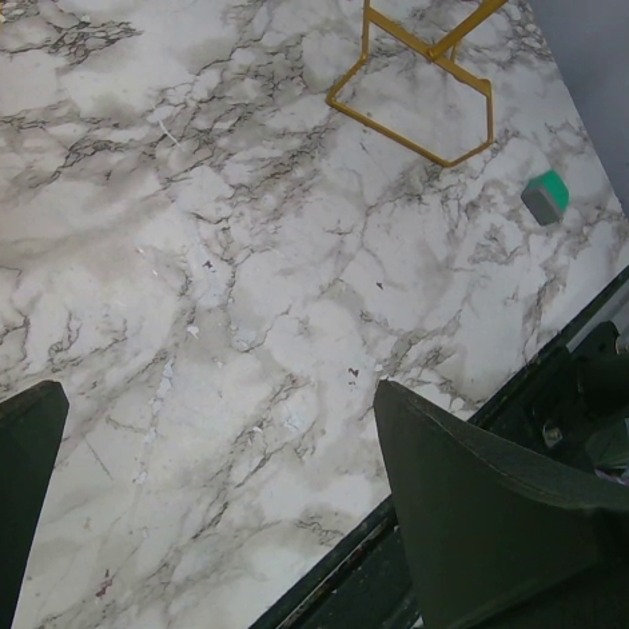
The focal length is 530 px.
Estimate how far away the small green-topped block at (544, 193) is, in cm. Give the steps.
Physical span ~ 4.7 cm
Edges: (534, 179), (561, 216)
Span in the image = sqrt((561 - 534)**2 + (216 - 179)**2) = 46 px
Distance from the camera = focal length * physical span / span in the image = 530 * 4.7 / 46 = 54.2 cm
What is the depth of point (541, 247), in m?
0.55
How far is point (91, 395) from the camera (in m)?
0.30
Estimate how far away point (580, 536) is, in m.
0.06
